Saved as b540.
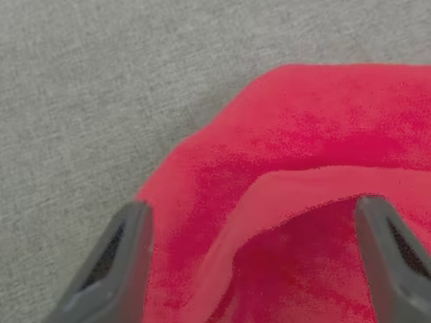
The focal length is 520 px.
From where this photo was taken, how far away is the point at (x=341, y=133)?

about 6.2 inches

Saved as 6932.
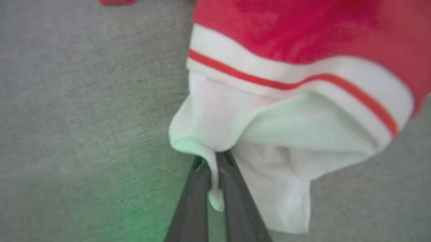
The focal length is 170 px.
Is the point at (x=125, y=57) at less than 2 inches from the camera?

nope

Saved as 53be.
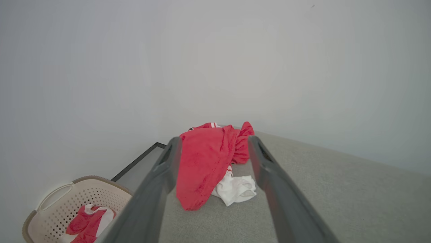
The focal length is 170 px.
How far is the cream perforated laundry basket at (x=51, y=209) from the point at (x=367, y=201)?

about 31.9 inches

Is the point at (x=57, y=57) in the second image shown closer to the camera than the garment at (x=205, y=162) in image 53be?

yep

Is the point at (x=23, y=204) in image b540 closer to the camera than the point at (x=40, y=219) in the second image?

nope

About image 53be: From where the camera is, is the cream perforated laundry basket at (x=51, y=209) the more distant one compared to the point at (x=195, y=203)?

yep

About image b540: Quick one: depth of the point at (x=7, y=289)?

about 7.4 inches

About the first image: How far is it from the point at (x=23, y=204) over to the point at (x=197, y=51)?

about 3.5 inches

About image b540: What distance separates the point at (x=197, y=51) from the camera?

about 8.5 inches

